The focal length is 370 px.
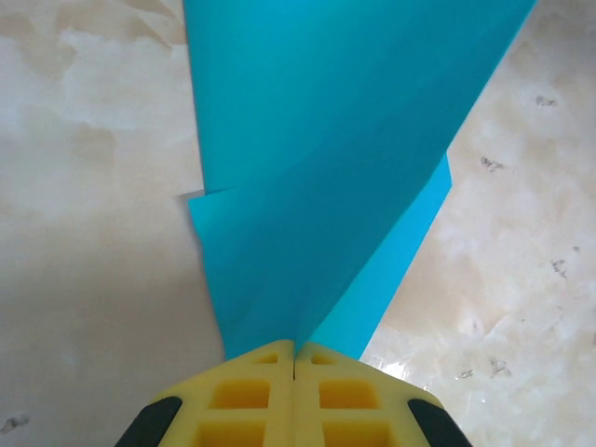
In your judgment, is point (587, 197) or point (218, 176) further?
point (587, 197)

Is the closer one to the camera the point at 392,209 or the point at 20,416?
the point at 20,416

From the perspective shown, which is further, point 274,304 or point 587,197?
point 587,197

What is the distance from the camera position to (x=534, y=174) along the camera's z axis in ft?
0.533

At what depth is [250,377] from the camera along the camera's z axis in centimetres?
7.2

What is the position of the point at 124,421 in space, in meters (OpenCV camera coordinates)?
(-0.043, 0.050, 0.093)

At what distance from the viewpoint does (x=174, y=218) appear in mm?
106

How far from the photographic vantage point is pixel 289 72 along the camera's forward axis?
12.7cm

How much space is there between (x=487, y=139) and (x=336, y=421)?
5.58 inches

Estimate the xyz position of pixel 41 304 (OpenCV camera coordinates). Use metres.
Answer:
(-0.063, 0.019, 0.091)

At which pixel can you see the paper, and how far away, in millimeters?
[317, 168], 125 millimeters

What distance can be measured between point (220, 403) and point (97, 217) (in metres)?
0.061

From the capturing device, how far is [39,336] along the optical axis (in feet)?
0.295

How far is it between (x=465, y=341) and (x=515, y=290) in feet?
0.111

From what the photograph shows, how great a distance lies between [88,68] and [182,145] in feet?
0.110

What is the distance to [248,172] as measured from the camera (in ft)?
0.382

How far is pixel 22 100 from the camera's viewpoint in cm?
9.7

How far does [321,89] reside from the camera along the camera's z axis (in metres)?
0.131
